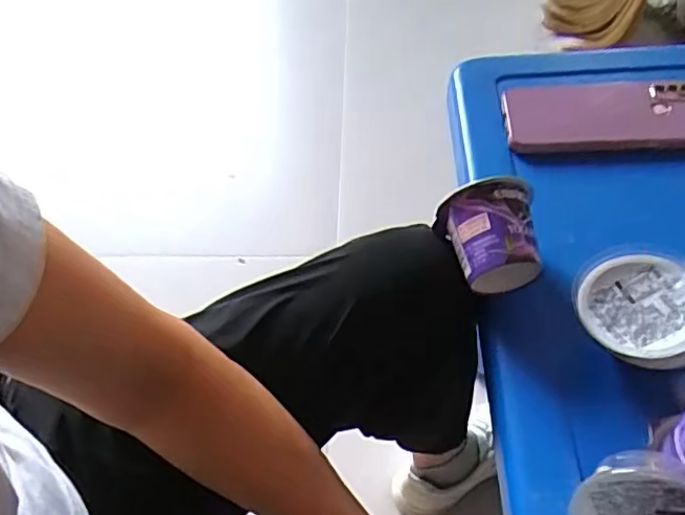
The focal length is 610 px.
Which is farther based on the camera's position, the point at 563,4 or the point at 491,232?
the point at 563,4

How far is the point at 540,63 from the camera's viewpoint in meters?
0.590

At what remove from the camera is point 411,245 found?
436 millimetres

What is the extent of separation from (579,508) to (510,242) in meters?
0.161

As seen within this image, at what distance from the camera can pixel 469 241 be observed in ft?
1.345

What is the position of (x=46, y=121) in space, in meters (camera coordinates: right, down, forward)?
(-0.485, -0.222, 0.987)

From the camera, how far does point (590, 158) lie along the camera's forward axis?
518 millimetres

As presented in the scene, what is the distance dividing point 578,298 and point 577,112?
267 mm

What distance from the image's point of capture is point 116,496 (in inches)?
17.30

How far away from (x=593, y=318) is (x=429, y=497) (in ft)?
1.597

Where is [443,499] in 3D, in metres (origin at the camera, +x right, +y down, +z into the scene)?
(0.127, 0.304, 0.775)

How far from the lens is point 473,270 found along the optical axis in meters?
0.406

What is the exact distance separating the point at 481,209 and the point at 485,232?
1.6 centimetres

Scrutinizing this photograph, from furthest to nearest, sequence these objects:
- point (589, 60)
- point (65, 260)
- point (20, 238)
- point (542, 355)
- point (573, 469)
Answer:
point (589, 60), point (542, 355), point (573, 469), point (65, 260), point (20, 238)

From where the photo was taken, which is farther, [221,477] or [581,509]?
[221,477]

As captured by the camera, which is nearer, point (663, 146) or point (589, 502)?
point (589, 502)

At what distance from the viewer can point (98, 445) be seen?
1.431 feet

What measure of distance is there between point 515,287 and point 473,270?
0.137 feet

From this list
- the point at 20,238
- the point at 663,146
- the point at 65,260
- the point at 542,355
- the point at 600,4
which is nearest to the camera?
the point at 20,238

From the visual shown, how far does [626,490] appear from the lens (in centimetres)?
30.9

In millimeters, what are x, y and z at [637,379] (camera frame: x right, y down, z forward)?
(178, 74, 377)

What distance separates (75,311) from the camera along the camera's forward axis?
311 mm

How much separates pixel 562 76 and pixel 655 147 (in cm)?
11.8
